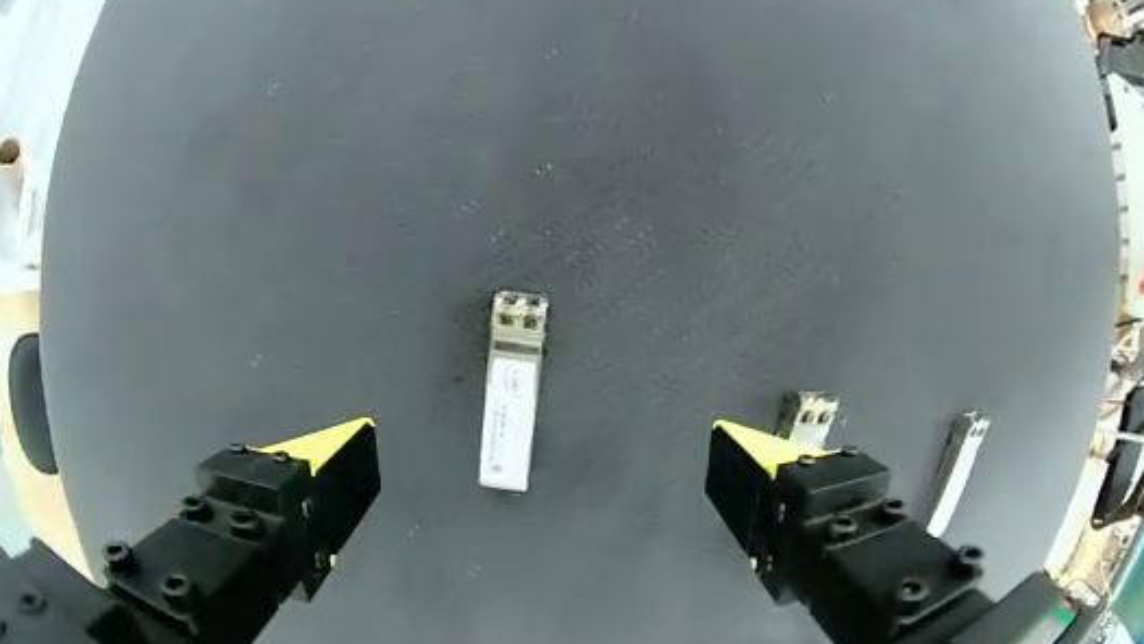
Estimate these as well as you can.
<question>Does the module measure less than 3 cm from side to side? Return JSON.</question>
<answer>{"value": true}</answer>
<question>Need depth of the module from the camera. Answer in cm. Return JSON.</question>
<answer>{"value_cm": 12.2}</answer>
